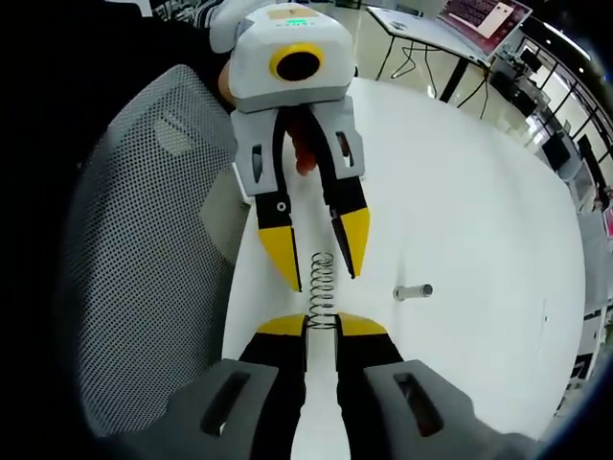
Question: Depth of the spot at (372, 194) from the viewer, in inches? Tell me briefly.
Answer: Depth: 9.6in.

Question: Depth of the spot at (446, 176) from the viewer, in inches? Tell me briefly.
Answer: Depth: 10.2in.

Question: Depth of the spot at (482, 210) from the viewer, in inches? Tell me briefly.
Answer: Depth: 9.5in.

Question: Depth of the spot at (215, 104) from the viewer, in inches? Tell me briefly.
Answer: Depth: 7.2in.

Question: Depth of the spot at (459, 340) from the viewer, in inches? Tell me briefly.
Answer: Depth: 6.9in.

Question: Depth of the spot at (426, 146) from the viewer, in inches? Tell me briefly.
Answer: Depth: 11.1in.

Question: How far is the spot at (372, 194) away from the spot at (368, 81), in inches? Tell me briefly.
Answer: I get 11.7in.

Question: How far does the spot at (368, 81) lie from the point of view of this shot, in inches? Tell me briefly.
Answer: The spot at (368, 81) sits about 13.7in away.

